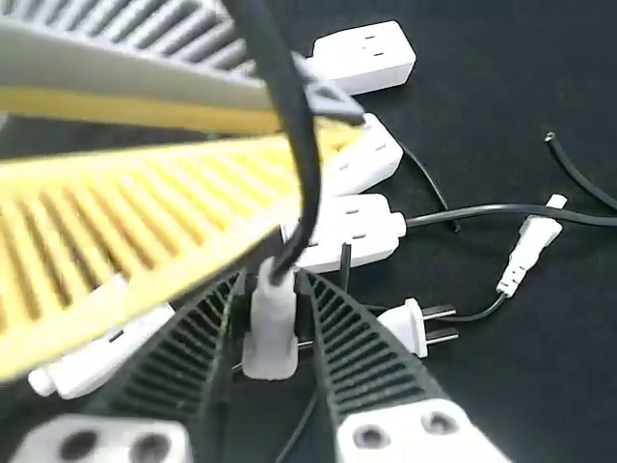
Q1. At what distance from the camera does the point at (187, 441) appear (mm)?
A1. From the viewpoint of this photo, the point at (187, 441) is 73 millimeters away.

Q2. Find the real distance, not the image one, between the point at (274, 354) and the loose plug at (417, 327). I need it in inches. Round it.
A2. The point at (274, 354) and the loose plug at (417, 327) sit about 3 inches from each other.

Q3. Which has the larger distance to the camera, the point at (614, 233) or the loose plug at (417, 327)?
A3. Seen from the camera, of the point at (614, 233) and the loose plug at (417, 327) the further one is the point at (614, 233).

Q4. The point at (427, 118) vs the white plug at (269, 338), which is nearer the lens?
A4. Weighing the point at (427, 118) against the white plug at (269, 338) for camera distance, the nearer is the white plug at (269, 338).

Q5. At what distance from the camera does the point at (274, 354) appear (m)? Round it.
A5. The point at (274, 354) appears at a camera distance of 0.12 meters.

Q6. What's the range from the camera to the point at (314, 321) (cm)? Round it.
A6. The point at (314, 321) appears at a camera distance of 11 centimeters.

